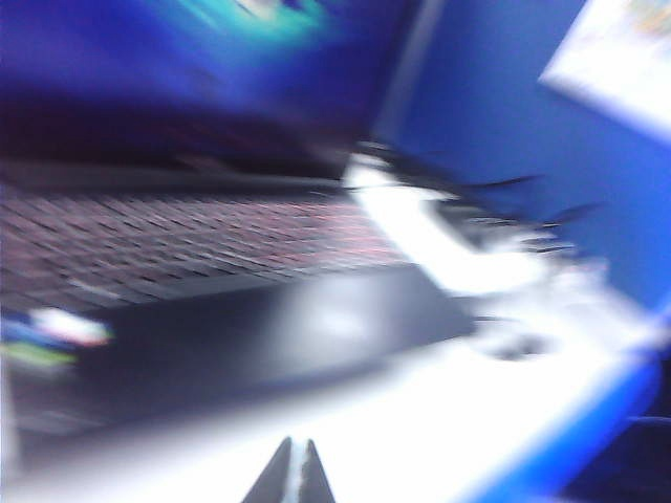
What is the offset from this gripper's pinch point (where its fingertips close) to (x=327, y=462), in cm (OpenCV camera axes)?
(-0.2, 10.9, 23.9)

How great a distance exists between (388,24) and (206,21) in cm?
17.4

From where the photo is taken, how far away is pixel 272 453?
32.5 centimetres

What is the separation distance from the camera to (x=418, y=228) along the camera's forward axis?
56.6 cm

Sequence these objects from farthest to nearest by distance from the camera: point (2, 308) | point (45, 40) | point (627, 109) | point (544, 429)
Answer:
point (627, 109) > point (544, 429) > point (45, 40) > point (2, 308)

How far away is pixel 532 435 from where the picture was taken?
0.428 meters

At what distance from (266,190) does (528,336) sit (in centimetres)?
33.6

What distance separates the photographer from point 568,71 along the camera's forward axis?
27.61 inches

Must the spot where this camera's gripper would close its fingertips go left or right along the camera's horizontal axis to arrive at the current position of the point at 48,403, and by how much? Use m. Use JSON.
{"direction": "left", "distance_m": 0.133}

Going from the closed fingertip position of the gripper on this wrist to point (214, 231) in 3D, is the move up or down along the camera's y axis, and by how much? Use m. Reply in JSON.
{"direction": "up", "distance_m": 0.056}

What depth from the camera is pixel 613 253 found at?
0.693 m

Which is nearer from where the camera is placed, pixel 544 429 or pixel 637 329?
pixel 544 429

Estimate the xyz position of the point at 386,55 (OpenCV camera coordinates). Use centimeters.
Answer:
(4.1, -19.5, 46.9)

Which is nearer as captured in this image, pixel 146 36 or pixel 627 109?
pixel 146 36

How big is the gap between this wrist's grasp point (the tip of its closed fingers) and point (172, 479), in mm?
239

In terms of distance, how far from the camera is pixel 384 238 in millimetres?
481

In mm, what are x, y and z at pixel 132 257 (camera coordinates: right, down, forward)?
(-149, 3, 335)

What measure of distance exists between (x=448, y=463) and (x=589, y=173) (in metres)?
0.518

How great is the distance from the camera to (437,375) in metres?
0.446

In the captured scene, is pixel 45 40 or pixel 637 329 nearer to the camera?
pixel 45 40

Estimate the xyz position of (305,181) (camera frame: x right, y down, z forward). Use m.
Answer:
(-0.042, -0.076, 0.509)

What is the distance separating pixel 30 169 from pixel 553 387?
20.19 inches

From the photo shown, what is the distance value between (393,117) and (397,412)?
2.340ft

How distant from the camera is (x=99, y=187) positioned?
38.8 centimetres

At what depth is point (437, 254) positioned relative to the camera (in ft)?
1.738

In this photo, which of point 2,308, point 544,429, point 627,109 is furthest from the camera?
point 627,109

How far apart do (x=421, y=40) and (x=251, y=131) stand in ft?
1.919
